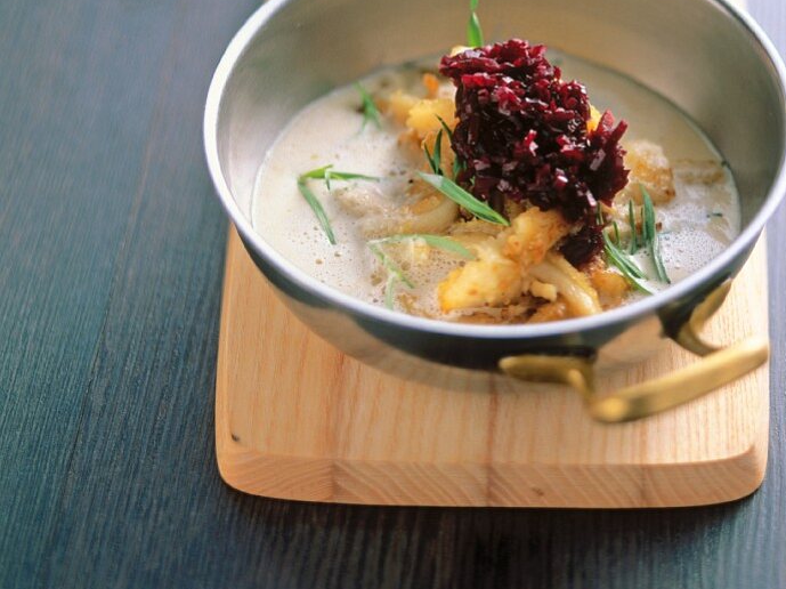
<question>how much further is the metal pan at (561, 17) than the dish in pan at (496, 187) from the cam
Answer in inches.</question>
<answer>4.0</answer>
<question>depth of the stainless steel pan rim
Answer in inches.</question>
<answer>23.9</answer>
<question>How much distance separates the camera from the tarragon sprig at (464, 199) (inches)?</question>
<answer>25.9</answer>
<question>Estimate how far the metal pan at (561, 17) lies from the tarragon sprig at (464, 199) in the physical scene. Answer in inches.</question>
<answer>4.8</answer>
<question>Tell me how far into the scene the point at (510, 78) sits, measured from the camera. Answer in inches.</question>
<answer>26.0</answer>
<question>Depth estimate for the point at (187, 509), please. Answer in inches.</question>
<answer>26.3</answer>
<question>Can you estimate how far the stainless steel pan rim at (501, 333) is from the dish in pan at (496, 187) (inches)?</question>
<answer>2.4</answer>
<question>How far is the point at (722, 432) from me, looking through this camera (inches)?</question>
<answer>26.1</answer>
